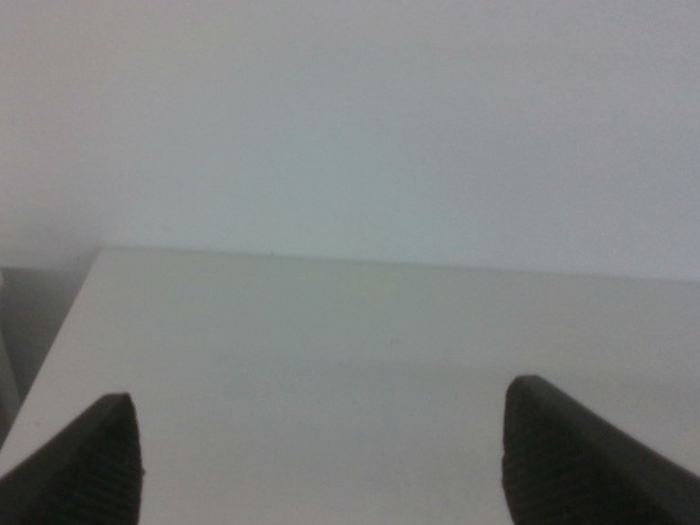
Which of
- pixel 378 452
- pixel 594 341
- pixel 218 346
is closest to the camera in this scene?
pixel 378 452

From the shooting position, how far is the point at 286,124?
2.011 feet

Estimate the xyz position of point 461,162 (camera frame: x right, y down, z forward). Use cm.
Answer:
(10.6, -9.6, 64.2)

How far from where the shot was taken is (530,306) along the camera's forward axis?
665mm

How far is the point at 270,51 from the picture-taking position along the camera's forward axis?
57.6cm

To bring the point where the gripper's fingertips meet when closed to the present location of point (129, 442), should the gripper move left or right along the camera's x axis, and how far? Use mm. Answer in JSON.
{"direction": "left", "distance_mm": 33}

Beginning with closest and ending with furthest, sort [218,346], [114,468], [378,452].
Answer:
1. [114,468]
2. [378,452]
3. [218,346]

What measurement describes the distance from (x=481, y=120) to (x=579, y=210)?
0.146 meters

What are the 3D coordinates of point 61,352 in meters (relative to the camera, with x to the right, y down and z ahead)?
(-0.237, 0.074, 0.533)

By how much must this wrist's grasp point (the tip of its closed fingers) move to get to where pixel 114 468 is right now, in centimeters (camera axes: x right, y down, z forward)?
(-3.3, 0.1, -1.8)

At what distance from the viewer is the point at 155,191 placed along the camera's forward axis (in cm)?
64.4

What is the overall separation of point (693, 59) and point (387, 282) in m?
0.335

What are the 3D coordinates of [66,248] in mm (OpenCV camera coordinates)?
(-296, -14, 675)

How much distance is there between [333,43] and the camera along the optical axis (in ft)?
1.881

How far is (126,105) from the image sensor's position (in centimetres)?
59.7

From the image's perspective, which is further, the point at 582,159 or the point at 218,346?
the point at 582,159

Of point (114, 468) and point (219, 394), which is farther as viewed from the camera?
point (219, 394)

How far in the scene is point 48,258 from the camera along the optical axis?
2.233 feet

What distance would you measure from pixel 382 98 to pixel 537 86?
138mm

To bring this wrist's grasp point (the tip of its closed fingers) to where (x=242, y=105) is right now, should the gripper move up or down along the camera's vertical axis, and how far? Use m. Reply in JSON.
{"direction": "up", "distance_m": 0.175}

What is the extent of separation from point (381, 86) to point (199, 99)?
0.545ft

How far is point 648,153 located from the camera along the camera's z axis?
0.650 metres

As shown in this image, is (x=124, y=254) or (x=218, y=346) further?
(x=124, y=254)

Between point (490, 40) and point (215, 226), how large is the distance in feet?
1.030

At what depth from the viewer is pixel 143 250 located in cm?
67.9

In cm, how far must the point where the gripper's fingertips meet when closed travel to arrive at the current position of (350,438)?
37.9

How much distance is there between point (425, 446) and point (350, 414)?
60mm
